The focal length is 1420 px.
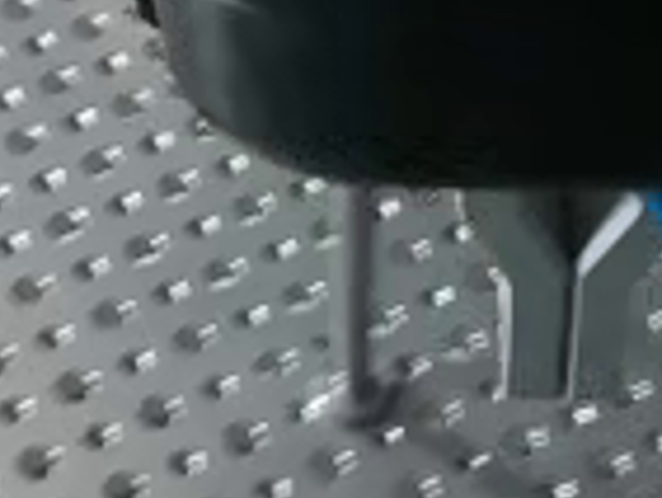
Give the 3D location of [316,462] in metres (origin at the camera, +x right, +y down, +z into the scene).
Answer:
(-0.003, 0.048, 0.318)

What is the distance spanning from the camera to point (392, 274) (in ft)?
1.134

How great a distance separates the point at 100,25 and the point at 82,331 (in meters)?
0.095

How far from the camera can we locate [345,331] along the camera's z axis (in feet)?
0.985

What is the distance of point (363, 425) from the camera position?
0.322 metres

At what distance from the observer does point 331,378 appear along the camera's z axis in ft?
1.074

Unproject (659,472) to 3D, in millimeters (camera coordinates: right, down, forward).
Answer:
(74, 50, 316)

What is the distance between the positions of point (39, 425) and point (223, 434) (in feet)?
0.133

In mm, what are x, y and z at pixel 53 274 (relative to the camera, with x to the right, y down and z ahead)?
(-65, 6, 345)

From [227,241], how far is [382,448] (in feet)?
0.218

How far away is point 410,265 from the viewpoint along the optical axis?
34.6 cm

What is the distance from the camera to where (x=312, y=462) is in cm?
31.8

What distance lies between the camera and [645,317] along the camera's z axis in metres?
0.338

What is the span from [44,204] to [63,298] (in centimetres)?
2.7

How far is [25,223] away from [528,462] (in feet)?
0.441

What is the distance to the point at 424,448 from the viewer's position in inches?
12.60

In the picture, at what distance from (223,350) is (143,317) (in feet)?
0.068

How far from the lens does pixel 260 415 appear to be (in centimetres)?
32.5
